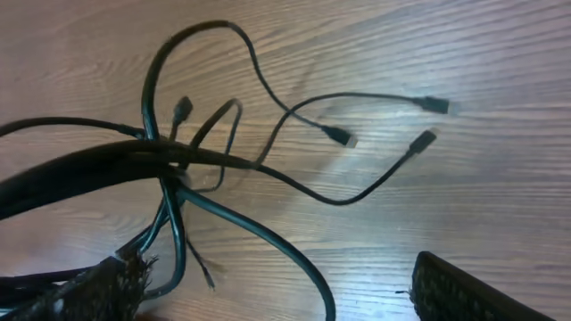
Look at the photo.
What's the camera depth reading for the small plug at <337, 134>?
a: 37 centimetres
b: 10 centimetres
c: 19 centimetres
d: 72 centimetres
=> a
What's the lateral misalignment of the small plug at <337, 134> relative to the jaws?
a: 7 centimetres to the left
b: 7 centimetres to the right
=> b
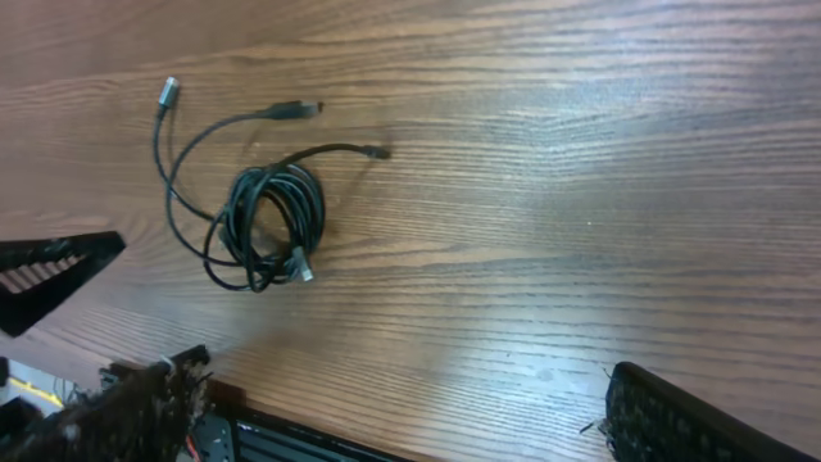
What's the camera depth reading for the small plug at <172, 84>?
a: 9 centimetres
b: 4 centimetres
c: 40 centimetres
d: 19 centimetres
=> c
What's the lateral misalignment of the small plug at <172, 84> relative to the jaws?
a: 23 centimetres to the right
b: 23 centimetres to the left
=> b
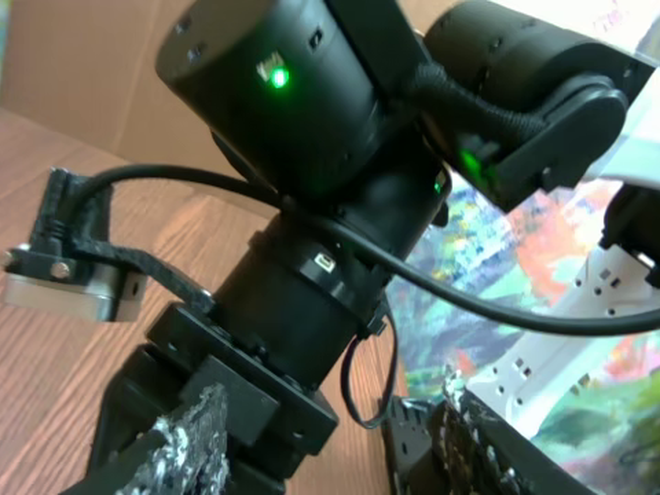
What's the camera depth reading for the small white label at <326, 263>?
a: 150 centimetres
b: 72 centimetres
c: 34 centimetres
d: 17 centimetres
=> d
